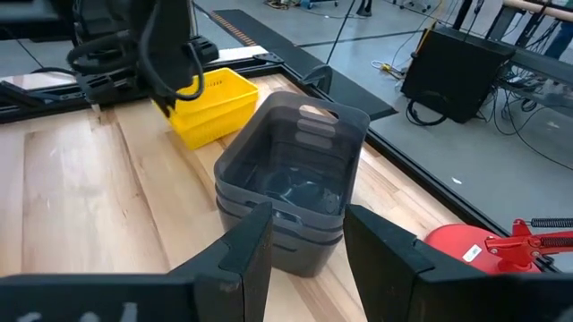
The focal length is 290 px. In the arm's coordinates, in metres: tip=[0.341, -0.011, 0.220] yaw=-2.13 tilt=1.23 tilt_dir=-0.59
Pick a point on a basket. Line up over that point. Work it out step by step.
Basket: at (208, 117)
Where the gripper would land: below the image
Gap right in the image ~ -0.124 m
Gap up in the image ~ 0.335 m
Image right, in the arm's axes = (cos(yaw), sin(yaw)) = (cos(-2.13), sin(-2.13)) = (-0.531, -0.848)
Image up, in the arm's axes = (-sin(yaw), cos(yaw)) = (0.848, -0.531)
Move = gap right * image right + gap up * image up = -0.124 * (-0.531, -0.848) + 0.335 * (0.848, -0.531) = (0.350, -0.073) m
New position = tip + move = (0.341, -0.011) + (0.350, -0.073) = (0.691, -0.084) m
Distance to move = sqrt(0.350**2 + (-0.073)**2) = 0.358 m
Already lined up (within 0.02 m)? 0.358 >= 0.02, so no
